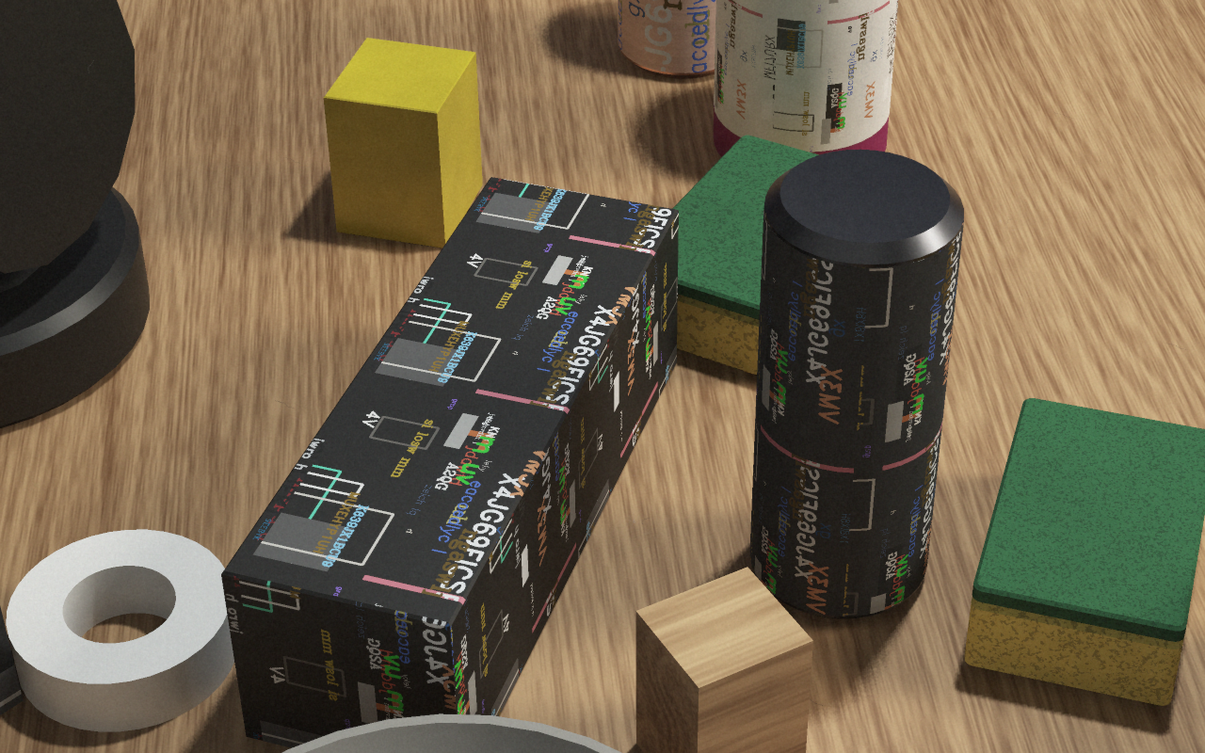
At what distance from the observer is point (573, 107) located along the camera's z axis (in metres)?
0.894

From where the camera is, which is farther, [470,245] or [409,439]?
[470,245]

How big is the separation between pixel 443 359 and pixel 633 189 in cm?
20.4

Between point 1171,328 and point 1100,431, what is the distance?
0.358ft

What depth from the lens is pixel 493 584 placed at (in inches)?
23.80

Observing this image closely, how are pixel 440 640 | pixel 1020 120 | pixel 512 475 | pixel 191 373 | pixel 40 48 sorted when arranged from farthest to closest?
pixel 1020 120 > pixel 191 373 > pixel 40 48 > pixel 512 475 > pixel 440 640

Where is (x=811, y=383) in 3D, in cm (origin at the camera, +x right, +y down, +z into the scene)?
(5.6, 0.2, 61.0)

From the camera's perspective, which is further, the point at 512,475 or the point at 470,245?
the point at 470,245

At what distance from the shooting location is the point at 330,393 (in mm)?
751

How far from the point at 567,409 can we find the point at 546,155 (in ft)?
0.794

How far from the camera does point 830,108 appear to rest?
82.8cm

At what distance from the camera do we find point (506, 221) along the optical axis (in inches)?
28.27

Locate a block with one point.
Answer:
(404,141)

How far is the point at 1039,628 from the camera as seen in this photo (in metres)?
0.630

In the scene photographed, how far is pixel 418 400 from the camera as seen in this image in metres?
0.647

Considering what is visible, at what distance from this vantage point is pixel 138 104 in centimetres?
89.8

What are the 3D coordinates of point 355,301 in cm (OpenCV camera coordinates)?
(-8.7, -2.6, 79.2)

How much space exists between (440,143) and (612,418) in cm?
14.9
